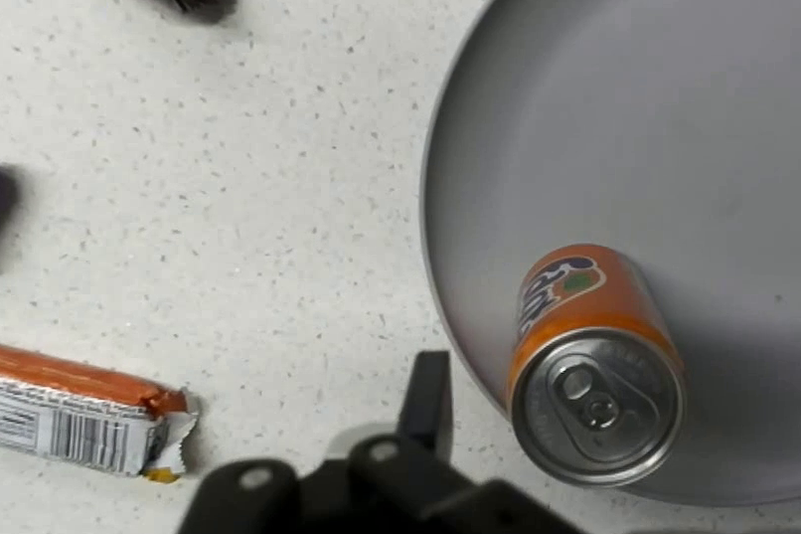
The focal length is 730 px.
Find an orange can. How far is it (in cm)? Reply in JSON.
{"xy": [598, 373], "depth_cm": 21.9}
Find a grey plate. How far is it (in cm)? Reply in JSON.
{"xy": [775, 114], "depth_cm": 29.4}
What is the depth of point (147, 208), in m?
0.31
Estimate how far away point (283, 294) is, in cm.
31.7
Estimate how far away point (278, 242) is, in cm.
31.0
